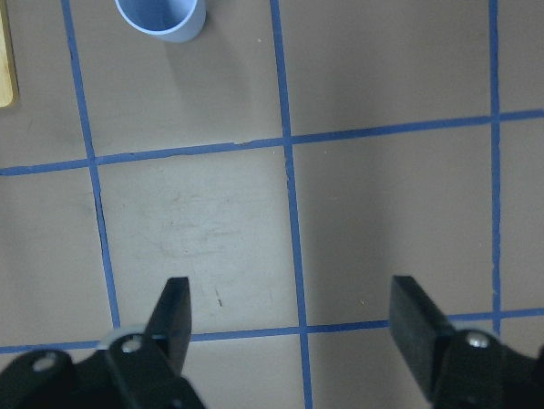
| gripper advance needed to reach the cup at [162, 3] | 14.1 inches |
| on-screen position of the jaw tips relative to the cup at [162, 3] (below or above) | Below |
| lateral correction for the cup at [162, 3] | Left |
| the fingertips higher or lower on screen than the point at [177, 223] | Lower |
